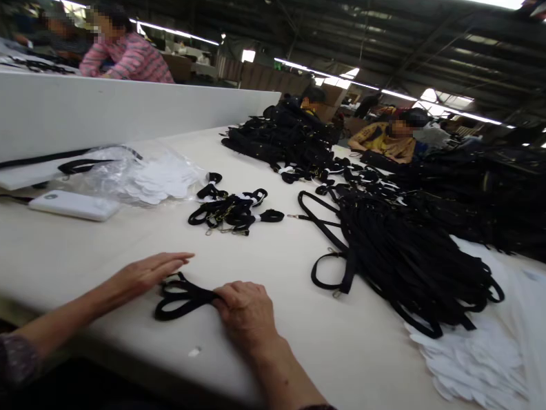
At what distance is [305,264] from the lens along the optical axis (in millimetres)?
569

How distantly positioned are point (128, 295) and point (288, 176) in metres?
0.770

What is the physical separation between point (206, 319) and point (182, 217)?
311mm

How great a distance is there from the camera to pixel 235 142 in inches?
41.20

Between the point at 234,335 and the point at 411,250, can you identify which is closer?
the point at 234,335

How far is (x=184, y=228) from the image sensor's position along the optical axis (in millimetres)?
582

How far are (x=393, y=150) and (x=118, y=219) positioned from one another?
187.8 cm

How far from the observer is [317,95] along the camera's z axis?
1604 mm

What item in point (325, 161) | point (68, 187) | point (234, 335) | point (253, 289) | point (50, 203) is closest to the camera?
point (234, 335)

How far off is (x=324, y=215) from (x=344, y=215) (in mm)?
67

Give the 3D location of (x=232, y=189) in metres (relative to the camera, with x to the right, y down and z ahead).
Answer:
(-0.133, -0.069, 0.734)

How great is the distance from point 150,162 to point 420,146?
299.64 inches

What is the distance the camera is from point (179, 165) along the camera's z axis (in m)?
0.716

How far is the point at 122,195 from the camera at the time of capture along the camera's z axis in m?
0.573

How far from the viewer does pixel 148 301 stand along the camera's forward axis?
415mm

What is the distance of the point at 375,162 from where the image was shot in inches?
58.98

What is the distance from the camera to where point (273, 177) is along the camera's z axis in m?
0.927

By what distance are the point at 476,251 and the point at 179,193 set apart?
1.055m

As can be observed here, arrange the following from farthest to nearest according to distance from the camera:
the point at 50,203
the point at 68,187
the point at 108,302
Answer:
1. the point at 68,187
2. the point at 50,203
3. the point at 108,302

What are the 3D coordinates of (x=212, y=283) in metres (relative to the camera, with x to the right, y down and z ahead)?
(-0.120, 0.208, 0.470)

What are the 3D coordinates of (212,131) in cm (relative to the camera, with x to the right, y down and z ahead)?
(-34.8, -56.6, 123.5)

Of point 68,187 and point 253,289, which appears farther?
point 68,187

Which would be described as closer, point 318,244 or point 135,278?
point 135,278
